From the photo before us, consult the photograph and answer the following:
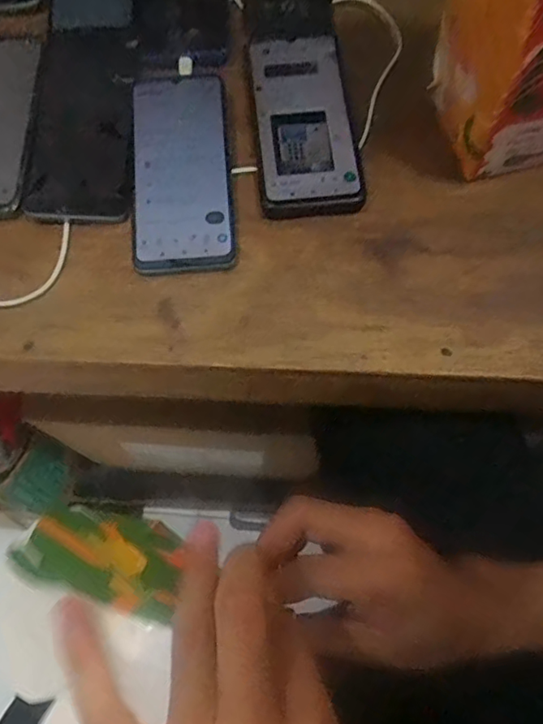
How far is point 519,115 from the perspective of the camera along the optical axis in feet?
1.196

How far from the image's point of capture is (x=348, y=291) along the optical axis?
39.1 centimetres

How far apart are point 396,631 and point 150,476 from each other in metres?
0.772

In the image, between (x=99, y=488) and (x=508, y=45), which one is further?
(x=99, y=488)

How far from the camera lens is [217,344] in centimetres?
38.4

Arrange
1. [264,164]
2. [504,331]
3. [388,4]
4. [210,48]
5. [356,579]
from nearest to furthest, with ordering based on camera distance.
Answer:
[356,579], [504,331], [264,164], [210,48], [388,4]

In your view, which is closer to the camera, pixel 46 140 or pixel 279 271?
pixel 279 271

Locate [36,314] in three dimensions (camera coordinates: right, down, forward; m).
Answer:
(-0.167, -0.032, 0.400)

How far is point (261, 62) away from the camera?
1.565ft

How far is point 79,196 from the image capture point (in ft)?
1.414

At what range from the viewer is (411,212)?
415 mm

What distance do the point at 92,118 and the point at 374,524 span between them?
1.269 feet

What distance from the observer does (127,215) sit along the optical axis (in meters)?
0.420

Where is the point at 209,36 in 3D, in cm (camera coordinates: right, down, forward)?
(-5.1, -27.1, 49.0)

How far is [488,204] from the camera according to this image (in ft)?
1.377

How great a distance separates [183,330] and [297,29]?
0.284 metres

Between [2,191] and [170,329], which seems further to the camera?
[2,191]

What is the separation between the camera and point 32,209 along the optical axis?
0.431 meters

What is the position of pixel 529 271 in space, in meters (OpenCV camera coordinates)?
(0.188, -0.065, 0.396)

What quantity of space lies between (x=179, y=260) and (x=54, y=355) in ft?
0.365

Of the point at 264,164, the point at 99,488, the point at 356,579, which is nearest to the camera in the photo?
the point at 356,579

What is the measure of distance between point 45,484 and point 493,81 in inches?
31.96
